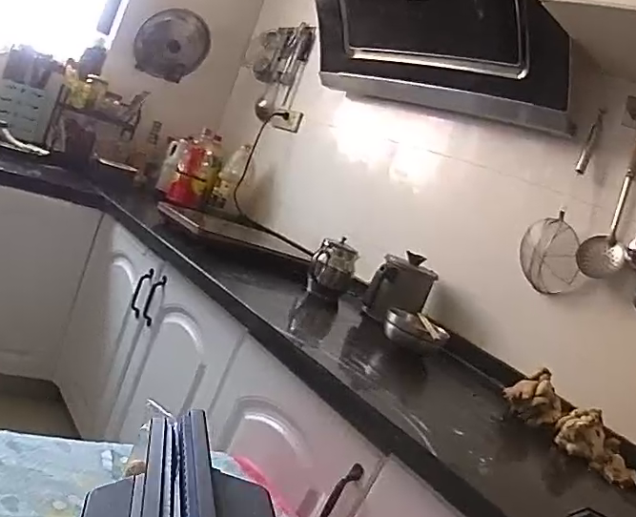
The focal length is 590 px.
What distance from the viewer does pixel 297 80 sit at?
204.0 centimetres

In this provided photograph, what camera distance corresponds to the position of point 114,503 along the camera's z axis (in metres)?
0.086

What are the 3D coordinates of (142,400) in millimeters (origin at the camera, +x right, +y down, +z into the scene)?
(-393, 323, 1269)

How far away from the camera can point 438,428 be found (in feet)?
2.517

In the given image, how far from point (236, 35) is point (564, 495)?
2084mm

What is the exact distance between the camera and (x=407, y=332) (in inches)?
44.55

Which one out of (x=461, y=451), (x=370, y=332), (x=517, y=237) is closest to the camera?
(x=461, y=451)

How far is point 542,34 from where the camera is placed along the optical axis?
1137 millimetres

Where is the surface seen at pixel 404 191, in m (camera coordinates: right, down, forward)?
(0.238, -0.180, 1.576)

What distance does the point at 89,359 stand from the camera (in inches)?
60.59

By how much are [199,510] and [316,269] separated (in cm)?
129.4

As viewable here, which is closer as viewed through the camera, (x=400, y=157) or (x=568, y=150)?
(x=568, y=150)

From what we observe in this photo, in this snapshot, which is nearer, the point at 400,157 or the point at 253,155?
the point at 400,157

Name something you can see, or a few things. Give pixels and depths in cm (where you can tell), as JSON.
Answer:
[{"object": "black countertop", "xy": [407, 378]}, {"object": "wall", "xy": [625, 334], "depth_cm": 105.5}]

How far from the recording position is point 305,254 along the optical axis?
1742 millimetres

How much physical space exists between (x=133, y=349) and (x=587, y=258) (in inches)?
41.51

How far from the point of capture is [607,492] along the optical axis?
79.9 centimetres

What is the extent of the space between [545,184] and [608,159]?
165 mm
